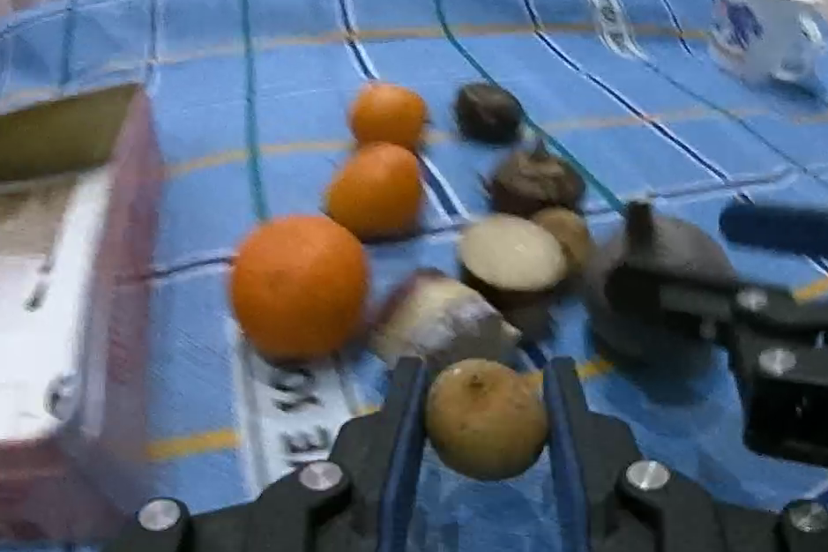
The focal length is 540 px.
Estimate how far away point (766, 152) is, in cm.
31.1
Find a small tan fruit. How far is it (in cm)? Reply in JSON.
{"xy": [488, 428], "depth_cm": 10.2}
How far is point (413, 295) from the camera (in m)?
0.15
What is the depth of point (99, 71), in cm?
31.8
